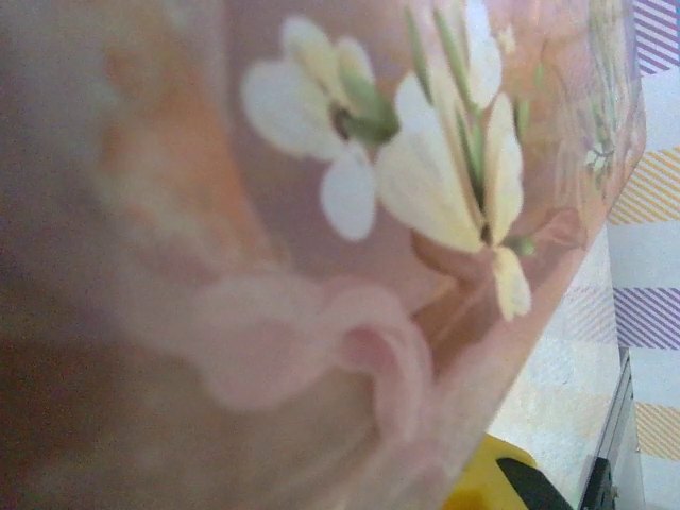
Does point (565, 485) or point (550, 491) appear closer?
point (550, 491)

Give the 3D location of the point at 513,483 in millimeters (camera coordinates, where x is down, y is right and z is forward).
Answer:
(31, 24, 56)

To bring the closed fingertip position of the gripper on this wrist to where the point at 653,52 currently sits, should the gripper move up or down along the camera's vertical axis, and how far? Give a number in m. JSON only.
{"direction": "up", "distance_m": 0.271}

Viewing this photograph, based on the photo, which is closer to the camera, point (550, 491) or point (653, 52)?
point (550, 491)

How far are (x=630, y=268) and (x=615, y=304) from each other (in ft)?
0.187

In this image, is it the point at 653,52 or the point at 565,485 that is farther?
the point at 653,52

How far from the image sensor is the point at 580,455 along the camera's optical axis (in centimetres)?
38.0

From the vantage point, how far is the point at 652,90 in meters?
0.487

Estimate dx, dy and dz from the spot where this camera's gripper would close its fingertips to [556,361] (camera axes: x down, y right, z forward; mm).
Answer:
(50, 179, 242)

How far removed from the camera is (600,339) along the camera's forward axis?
45.5cm

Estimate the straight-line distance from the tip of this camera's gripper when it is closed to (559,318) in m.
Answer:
0.313

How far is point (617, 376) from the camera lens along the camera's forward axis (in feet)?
1.706

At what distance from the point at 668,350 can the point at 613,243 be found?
16.0 cm

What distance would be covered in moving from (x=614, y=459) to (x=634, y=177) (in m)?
0.343

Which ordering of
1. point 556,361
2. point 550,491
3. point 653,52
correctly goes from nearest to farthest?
point 550,491 < point 556,361 < point 653,52

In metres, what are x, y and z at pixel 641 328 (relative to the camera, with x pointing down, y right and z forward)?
(0.100, 0.423, 0.568)

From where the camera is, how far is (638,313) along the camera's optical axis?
0.565 metres

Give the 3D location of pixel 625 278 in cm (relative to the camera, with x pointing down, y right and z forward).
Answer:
(3.1, 39.7, 56.3)

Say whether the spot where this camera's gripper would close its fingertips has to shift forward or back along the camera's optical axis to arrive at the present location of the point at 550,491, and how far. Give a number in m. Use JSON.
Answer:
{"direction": "back", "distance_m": 0.039}

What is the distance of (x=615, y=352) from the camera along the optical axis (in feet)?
1.701

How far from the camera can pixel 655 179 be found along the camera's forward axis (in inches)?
20.09

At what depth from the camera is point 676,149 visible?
0.490 meters

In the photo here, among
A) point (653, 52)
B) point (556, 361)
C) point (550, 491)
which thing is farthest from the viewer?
point (653, 52)

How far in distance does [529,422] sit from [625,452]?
0.366 m

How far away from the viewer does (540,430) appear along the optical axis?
30.0 cm

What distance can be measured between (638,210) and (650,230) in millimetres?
29

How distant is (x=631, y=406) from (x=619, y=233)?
0.248 metres
